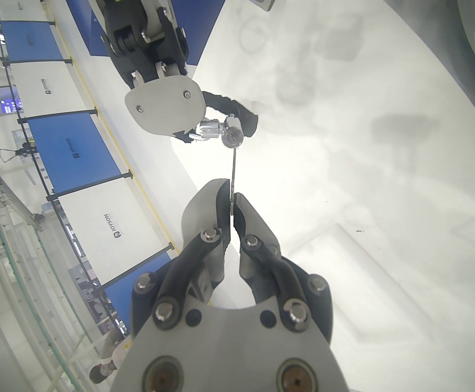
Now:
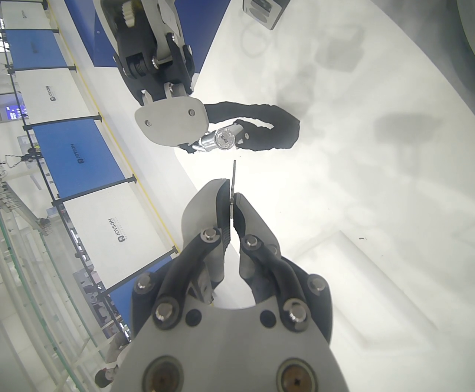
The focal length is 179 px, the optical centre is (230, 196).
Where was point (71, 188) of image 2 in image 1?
[66, 182]
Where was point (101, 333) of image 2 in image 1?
[97, 329]
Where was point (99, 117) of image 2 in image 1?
[95, 111]
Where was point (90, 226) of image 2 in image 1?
[86, 222]
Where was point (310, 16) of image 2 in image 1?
[310, 10]
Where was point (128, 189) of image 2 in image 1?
[124, 185]
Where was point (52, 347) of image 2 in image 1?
[47, 343]
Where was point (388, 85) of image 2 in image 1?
[387, 81]
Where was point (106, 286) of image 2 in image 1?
[101, 282]
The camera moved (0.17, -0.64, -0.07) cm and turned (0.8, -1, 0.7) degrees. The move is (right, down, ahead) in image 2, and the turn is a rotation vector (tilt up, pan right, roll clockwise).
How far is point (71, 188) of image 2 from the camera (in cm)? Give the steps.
Same point in image 1: (66, 182)
Lens distortion: too large to triangulate
Depth by eye: about 265.8 cm
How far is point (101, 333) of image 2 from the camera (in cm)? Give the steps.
Same point in image 1: (97, 329)
Lens distortion: too large to triangulate
Depth by eye: about 333.0 cm
